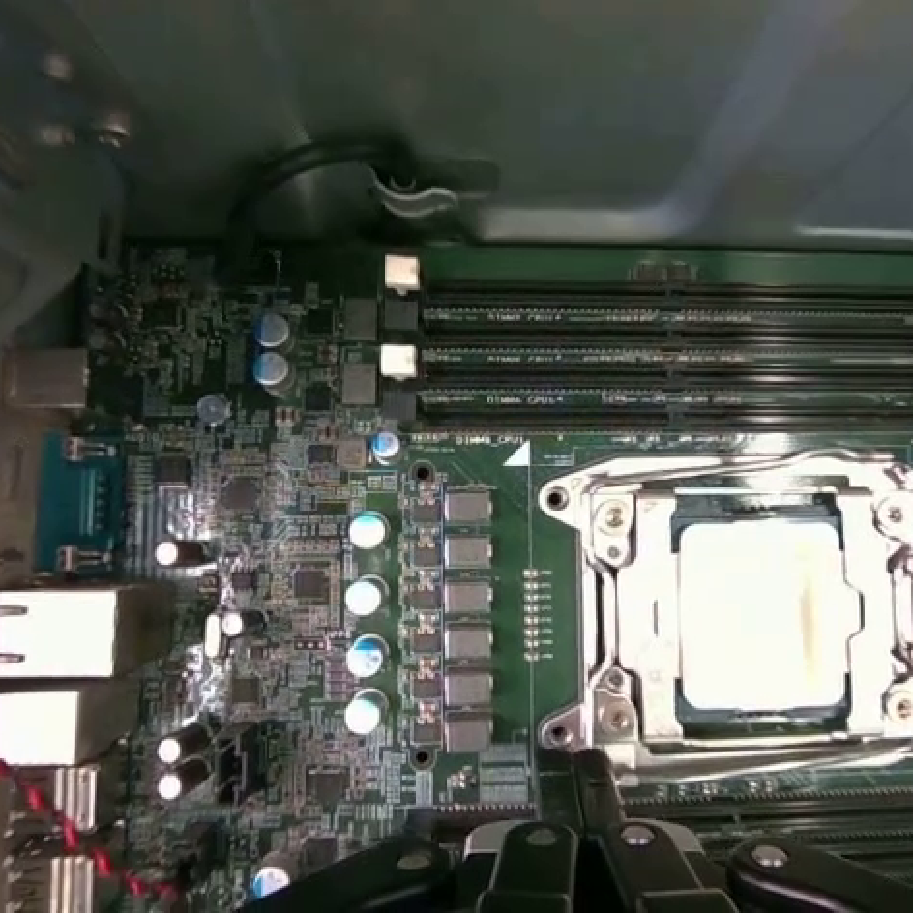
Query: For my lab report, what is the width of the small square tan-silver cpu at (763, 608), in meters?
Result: That'd be about 0.044 m.
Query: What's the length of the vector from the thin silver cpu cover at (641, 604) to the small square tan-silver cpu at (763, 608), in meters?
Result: They're about 0.028 m apart.
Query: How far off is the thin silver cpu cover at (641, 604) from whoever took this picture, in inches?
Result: That's 7.0 in.
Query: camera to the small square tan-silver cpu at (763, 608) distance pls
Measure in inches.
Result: 7.0 in or so.
